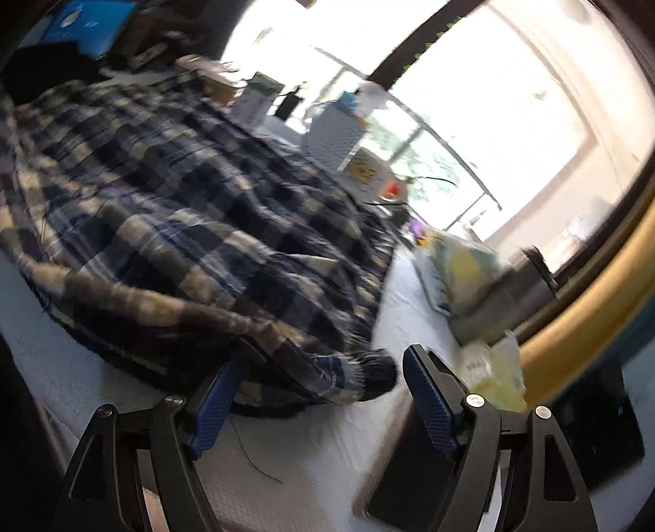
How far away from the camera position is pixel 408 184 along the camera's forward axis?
49.1 centimetres

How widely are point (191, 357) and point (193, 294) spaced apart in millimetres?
30

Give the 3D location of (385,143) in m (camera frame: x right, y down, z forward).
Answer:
(0.463, -0.994, 1.877)

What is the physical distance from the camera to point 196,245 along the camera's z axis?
0.410 ft

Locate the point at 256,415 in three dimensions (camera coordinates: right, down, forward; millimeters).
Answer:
(-37, 77, 113)

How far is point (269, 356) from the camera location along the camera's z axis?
0.093 meters

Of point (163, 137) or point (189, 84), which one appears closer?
point (163, 137)

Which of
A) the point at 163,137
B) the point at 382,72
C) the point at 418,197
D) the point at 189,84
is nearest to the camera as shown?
the point at 163,137

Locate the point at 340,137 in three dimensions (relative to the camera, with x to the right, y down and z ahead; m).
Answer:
(0.024, -0.240, 0.437)

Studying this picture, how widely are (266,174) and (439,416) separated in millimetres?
247

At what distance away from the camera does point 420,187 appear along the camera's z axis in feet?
6.641

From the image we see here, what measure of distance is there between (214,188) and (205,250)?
0.266 feet

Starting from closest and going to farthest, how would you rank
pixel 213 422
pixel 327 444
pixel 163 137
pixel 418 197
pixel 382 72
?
pixel 213 422, pixel 327 444, pixel 163 137, pixel 382 72, pixel 418 197

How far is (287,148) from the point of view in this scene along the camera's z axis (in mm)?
352

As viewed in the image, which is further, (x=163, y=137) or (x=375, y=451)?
(x=163, y=137)

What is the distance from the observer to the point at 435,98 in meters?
1.567

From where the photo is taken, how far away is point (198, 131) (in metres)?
0.276

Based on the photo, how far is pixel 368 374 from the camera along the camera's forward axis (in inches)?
5.08

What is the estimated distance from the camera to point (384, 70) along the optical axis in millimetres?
460

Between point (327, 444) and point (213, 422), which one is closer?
point (213, 422)

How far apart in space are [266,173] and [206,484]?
257 millimetres

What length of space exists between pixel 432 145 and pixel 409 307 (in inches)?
76.57

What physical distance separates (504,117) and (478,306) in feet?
6.972
